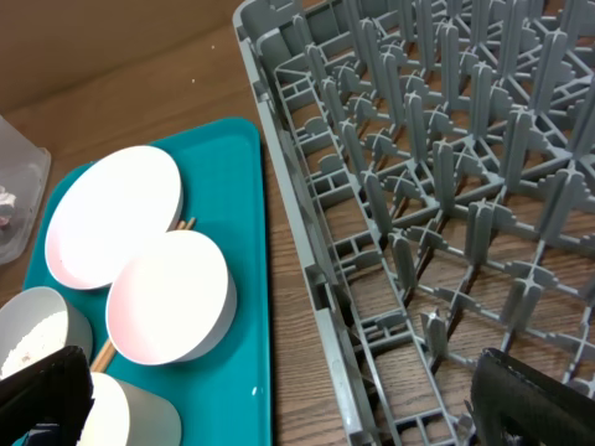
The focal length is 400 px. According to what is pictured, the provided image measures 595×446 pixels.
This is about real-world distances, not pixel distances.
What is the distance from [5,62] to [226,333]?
60.9 cm

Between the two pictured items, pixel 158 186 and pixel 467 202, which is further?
pixel 158 186

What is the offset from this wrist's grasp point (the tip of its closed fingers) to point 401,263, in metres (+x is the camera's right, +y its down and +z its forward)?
(0.076, -0.006, 0.189)

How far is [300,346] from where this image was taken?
333 millimetres

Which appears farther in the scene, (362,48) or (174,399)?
(362,48)

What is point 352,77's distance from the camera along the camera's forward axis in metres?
0.425

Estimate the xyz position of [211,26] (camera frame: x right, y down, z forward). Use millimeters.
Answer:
(-132, -299, 604)

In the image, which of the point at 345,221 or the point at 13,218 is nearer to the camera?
the point at 345,221

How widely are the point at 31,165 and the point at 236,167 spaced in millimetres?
316

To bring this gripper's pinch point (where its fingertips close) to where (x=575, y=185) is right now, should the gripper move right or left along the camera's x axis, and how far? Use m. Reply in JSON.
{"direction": "right", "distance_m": 0.166}

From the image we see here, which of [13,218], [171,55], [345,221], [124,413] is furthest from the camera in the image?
[171,55]

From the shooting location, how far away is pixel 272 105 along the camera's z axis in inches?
13.56

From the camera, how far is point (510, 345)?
0.926 ft

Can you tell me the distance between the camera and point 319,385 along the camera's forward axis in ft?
1.032

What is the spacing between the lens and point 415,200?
0.358 m

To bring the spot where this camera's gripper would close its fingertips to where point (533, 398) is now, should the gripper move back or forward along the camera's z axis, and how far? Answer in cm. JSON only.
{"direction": "back", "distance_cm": 2.0}

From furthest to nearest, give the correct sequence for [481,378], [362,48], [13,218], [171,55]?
[171,55] → [13,218] → [362,48] → [481,378]

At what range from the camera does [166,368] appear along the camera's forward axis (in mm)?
360

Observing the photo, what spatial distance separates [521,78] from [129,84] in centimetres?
53.3

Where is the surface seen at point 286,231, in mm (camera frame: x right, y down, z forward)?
(-11, 8, 391)

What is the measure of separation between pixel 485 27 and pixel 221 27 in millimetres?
378

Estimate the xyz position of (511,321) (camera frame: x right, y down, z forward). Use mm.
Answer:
(138, 64, 265)

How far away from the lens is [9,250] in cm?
50.2

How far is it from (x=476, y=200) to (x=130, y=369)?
1.128ft

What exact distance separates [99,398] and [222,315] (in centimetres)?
10.4

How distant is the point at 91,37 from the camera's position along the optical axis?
60.2 centimetres

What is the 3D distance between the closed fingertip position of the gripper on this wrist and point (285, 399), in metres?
0.245
